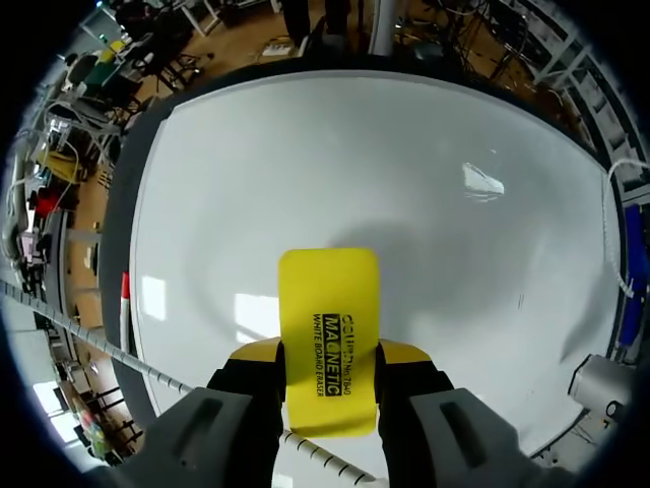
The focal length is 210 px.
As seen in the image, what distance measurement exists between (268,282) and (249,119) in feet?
0.552

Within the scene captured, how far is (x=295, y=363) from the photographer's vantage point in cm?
8.8

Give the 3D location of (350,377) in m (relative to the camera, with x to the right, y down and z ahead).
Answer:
(0.009, 0.059, 0.086)

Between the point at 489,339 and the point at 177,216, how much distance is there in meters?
0.334

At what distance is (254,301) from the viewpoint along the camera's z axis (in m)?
0.169

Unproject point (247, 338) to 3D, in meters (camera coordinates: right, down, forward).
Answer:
(-0.073, 0.078, 0.167)

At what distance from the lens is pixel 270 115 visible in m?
0.182

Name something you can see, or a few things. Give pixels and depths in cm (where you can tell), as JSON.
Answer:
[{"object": "whiteboard", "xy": [407, 174], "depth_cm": 16.3}, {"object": "marker", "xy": [126, 295]}, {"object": "eraser", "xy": [328, 337], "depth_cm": 9.0}]

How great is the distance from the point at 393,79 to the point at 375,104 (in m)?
0.048

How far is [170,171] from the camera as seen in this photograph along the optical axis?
193mm

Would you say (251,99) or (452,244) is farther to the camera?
(251,99)

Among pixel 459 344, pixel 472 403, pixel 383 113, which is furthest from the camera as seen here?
pixel 383 113

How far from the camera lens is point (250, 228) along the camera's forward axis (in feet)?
0.571

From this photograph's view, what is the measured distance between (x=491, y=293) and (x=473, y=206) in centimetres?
7.8

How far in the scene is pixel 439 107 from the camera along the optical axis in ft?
0.536

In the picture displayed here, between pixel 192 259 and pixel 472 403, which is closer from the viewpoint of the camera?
pixel 472 403

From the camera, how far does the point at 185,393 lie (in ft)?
0.558

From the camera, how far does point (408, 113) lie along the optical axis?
16.7 centimetres
